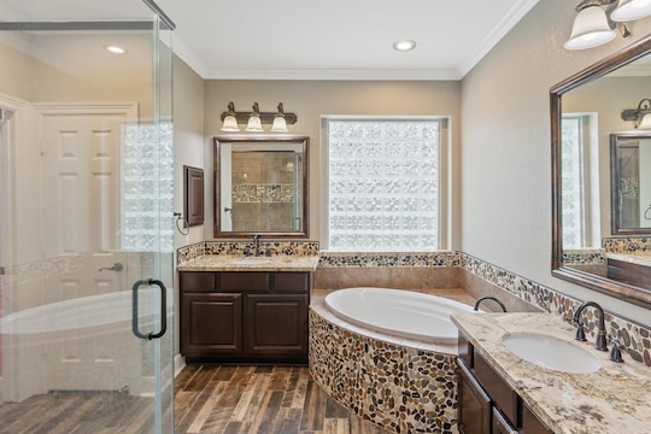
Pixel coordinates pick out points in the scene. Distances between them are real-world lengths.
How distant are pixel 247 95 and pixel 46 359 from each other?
2.88 metres

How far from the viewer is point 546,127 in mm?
2072

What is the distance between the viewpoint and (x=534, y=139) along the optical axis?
7.23 ft

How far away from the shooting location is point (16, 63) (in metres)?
1.26

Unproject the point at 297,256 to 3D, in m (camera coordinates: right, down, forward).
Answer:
(-0.29, 0.40, 3.69)

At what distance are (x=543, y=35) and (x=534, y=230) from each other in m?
1.18

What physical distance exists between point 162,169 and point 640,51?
2.21 metres

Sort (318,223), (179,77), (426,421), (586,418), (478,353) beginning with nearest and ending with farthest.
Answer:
(586,418), (478,353), (426,421), (179,77), (318,223)

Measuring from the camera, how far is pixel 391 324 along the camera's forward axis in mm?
3392

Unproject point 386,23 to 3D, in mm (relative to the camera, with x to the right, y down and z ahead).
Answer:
(446, -1414, 2601)

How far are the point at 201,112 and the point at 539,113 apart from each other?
3010 mm

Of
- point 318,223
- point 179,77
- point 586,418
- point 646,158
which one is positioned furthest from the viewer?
point 318,223

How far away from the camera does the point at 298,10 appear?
2.44 metres

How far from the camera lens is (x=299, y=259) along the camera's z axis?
138 inches

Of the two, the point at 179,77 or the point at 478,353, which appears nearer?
the point at 478,353

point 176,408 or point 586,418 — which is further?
point 176,408

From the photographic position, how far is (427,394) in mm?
2169

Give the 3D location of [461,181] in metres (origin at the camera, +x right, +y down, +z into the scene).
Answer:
(1.38, -0.36, 3.61)

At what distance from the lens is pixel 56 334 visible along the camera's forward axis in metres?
1.51

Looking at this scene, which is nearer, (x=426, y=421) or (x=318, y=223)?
(x=426, y=421)

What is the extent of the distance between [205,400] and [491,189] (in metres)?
2.72

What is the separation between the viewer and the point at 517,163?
2.43 meters

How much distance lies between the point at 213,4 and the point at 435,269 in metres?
2.96
